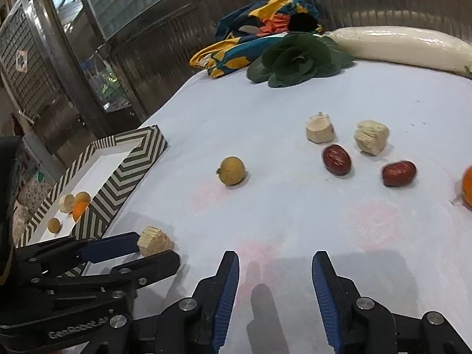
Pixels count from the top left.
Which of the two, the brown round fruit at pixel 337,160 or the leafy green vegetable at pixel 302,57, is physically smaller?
The brown round fruit.
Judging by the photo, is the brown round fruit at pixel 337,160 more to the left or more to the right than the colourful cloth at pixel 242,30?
Right.
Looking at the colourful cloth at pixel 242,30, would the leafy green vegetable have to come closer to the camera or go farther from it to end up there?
Farther.
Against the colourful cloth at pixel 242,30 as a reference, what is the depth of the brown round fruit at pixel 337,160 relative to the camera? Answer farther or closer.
Closer.
